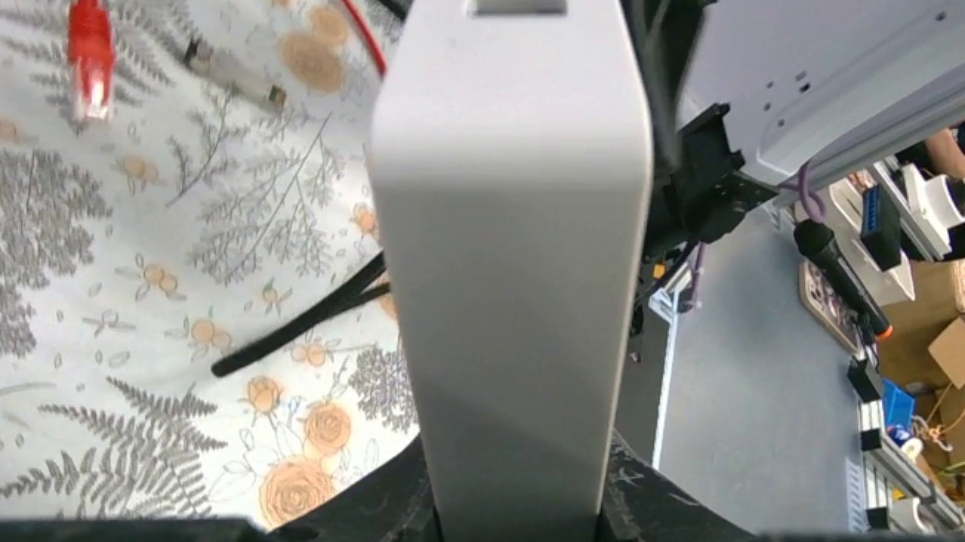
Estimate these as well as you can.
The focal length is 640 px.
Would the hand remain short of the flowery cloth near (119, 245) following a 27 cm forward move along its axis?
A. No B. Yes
A.

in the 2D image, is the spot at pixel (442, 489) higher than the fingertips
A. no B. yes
A.

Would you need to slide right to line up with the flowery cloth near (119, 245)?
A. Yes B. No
B.

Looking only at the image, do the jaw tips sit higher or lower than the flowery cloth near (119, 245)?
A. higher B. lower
B.

